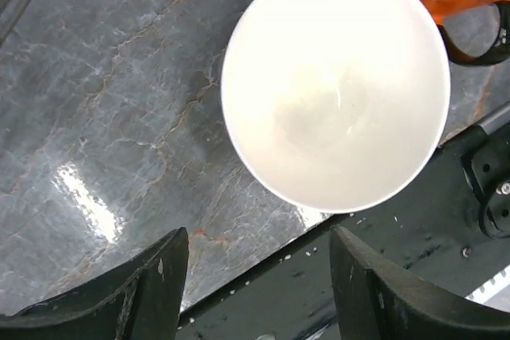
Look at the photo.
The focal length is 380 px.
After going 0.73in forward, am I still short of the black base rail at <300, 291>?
yes
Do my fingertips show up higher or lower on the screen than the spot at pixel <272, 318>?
In the photo, the fingertips appear higher than the spot at pixel <272, 318>.
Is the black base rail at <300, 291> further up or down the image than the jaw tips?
In the image, the black base rail at <300, 291> appears further down.
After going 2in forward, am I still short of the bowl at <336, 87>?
yes
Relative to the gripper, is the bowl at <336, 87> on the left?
no
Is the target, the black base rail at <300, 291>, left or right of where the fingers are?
It's right for the black base rail at <300, 291>.
